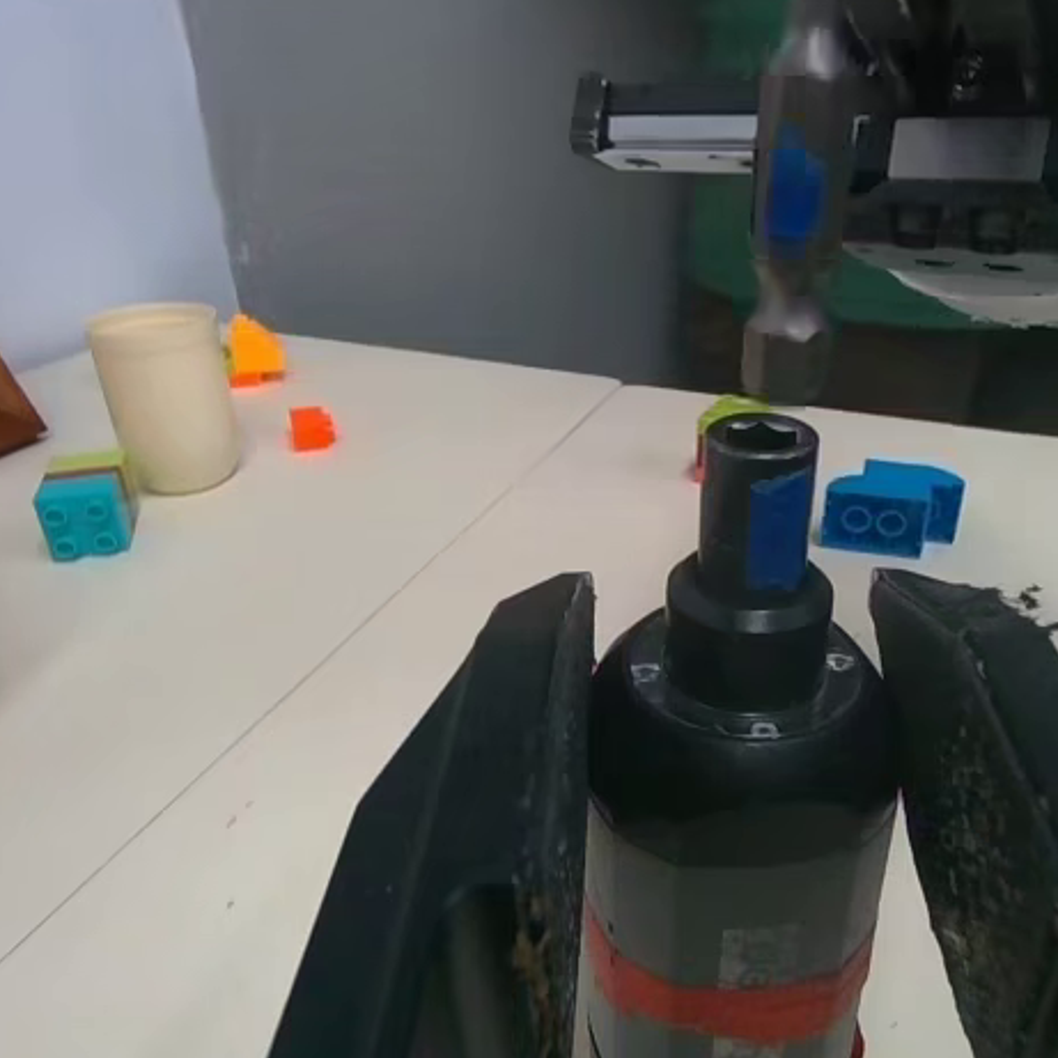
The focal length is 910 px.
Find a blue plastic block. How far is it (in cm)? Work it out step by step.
Location: (86, 515)
Opposite edges: (80, 475), (87, 553)
Apparent size = √((87 - 80)² + (553 - 475)²) = 78 px
True size ≈ 3.7 cm
Distance = focal length · true size / apparent size = 910 · 3.7 / 78 = 43.2 cm
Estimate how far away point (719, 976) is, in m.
0.088
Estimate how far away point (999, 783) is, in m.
0.065
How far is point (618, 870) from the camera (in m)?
0.088
